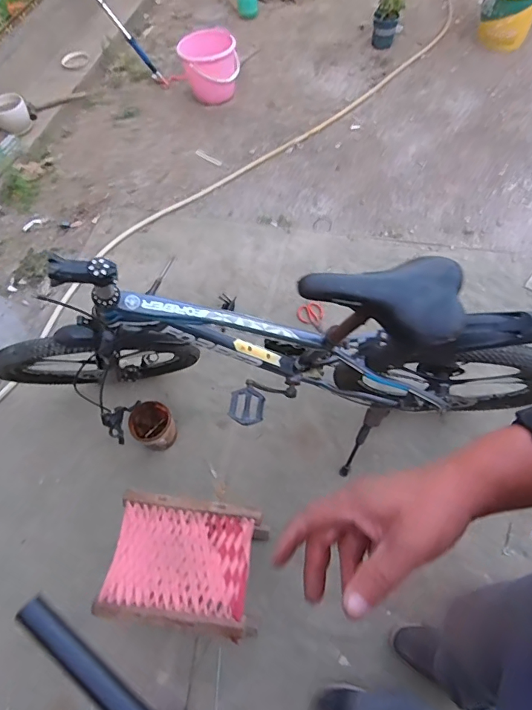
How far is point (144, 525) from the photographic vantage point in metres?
0.990

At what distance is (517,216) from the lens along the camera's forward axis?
5.558 ft

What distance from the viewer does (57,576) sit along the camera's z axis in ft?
4.013

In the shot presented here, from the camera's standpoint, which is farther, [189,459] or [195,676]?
[189,459]

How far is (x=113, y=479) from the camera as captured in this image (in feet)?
4.608

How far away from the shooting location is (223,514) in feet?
3.182

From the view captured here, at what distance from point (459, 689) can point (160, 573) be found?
65.1cm

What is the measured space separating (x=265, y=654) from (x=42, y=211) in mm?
1850

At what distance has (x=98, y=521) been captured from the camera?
1338 millimetres

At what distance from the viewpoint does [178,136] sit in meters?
2.311

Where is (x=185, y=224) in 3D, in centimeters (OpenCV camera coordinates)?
(-32.8, -53.4, 182.5)

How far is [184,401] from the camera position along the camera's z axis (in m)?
1.445

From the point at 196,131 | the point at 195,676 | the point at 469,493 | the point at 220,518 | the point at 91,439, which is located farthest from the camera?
the point at 196,131

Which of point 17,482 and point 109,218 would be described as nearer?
point 17,482

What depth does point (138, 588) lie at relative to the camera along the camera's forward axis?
3.021 ft

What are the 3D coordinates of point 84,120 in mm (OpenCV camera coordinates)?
(-923, -1194, 2270)

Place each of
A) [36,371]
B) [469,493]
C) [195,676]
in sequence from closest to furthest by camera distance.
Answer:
[469,493] → [195,676] → [36,371]

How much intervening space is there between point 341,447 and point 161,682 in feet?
2.452

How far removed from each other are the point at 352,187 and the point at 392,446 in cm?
119.0

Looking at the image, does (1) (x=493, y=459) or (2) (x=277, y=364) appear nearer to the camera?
(1) (x=493, y=459)

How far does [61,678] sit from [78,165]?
208.3 cm

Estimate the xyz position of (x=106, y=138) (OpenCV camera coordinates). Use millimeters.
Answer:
(-819, -1114, 2288)

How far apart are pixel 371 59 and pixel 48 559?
2.724m
